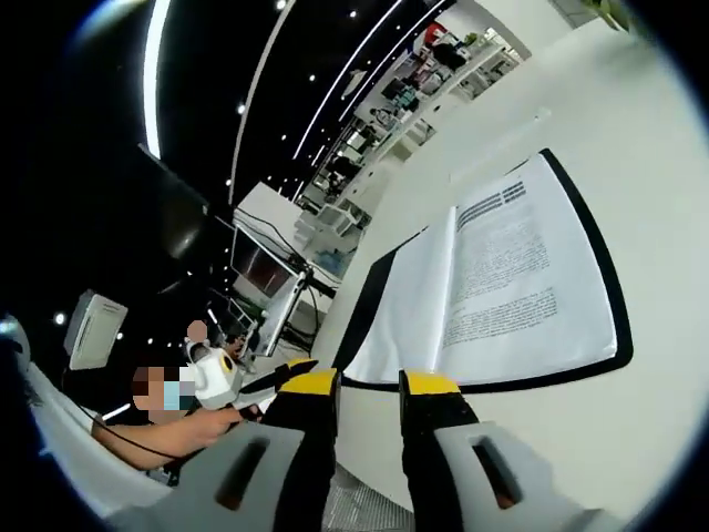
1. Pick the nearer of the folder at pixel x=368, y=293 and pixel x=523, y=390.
Pixel x=523, y=390.
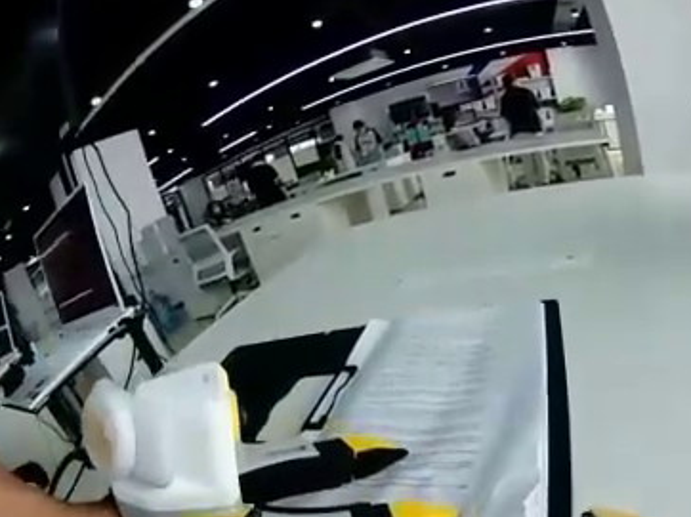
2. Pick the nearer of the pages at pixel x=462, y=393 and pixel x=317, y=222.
The pages at pixel x=462, y=393.
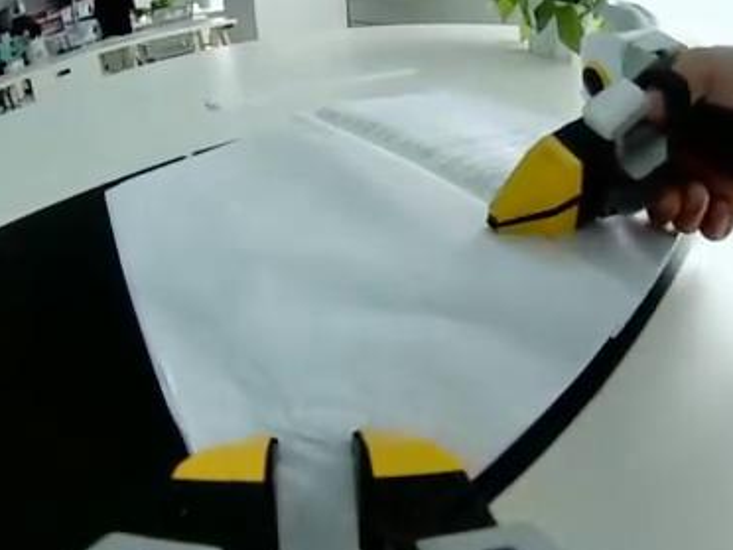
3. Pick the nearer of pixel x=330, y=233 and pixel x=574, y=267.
Pixel x=574, y=267.
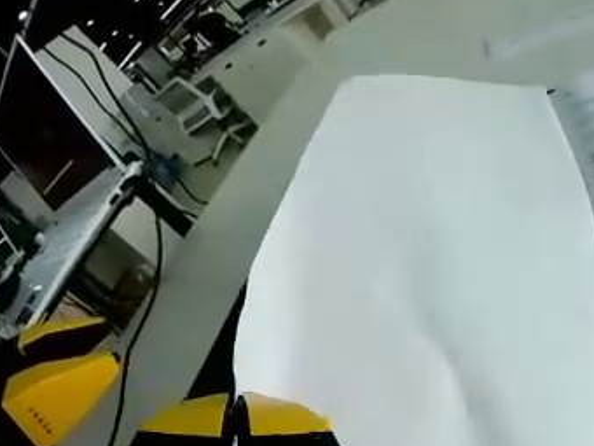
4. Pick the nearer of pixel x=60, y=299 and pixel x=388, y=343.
Pixel x=388, y=343.
